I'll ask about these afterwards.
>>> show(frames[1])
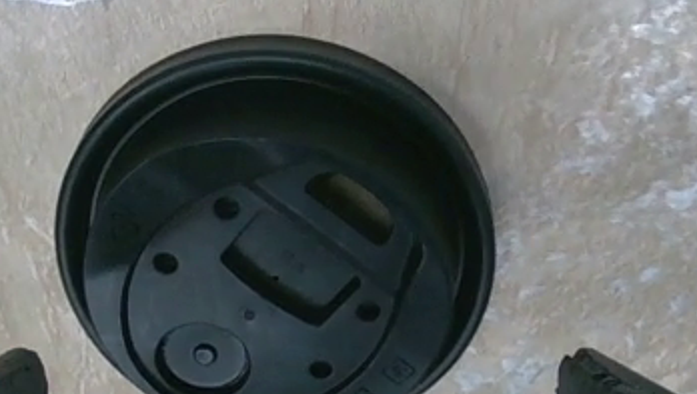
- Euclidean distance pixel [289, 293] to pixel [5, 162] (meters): 0.06
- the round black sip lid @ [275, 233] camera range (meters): 0.16
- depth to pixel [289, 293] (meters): 0.17
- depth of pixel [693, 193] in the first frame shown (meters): 0.18
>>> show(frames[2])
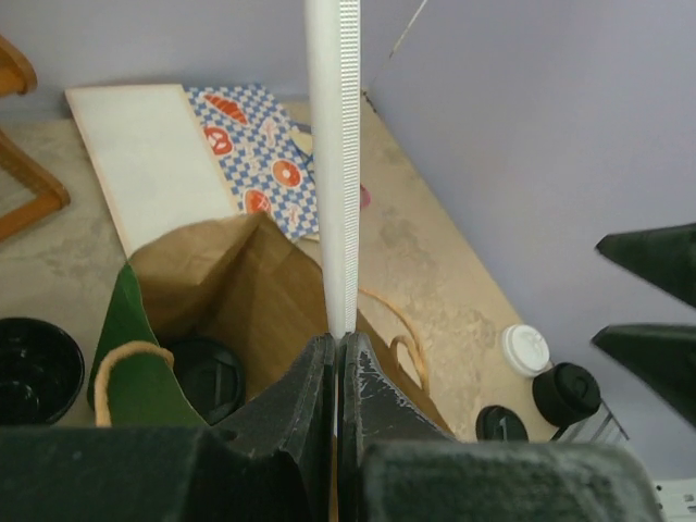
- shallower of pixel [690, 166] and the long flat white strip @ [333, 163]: long flat white strip @ [333, 163]
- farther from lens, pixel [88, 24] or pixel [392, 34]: pixel [392, 34]
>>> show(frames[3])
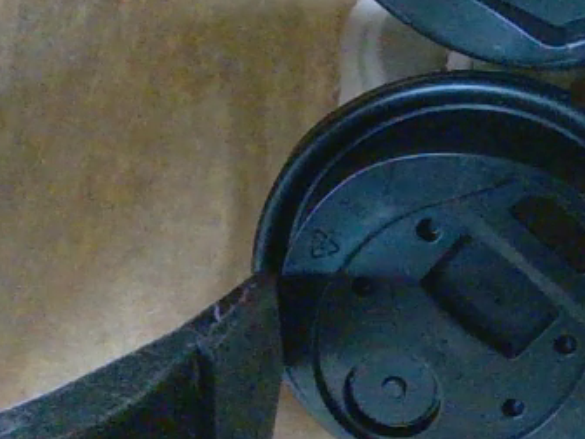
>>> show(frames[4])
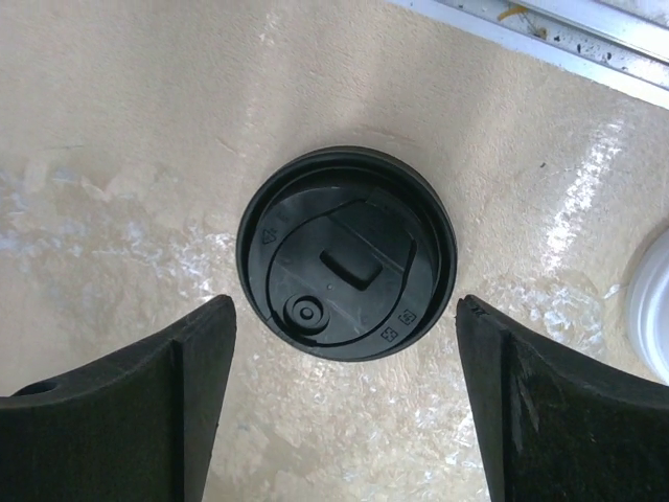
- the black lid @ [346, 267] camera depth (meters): 0.17
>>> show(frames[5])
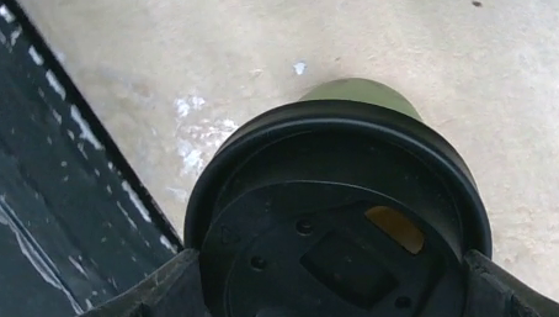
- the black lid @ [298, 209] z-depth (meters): 0.13
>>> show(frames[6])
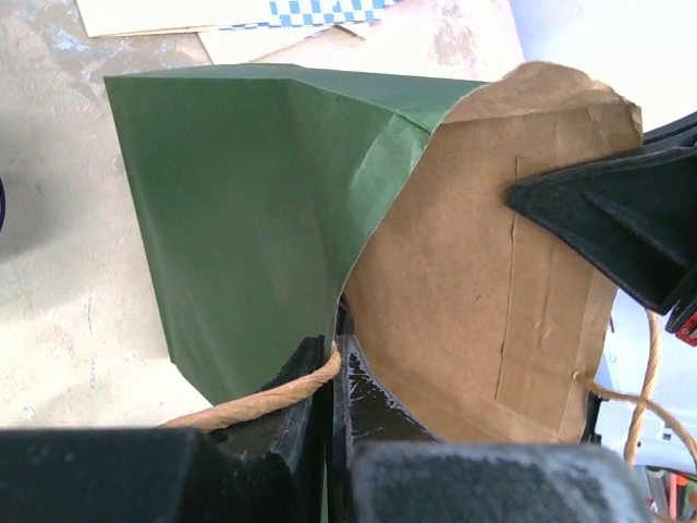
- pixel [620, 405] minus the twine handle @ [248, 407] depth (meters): 0.37
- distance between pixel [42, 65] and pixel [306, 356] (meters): 0.34
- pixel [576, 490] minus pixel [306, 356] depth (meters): -0.09
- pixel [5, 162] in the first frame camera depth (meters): 0.17
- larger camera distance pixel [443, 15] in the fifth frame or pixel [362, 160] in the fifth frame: pixel [443, 15] in the fifth frame
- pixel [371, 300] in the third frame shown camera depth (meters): 0.14
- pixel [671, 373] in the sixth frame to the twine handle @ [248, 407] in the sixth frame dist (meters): 0.84
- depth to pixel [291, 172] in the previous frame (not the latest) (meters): 0.13
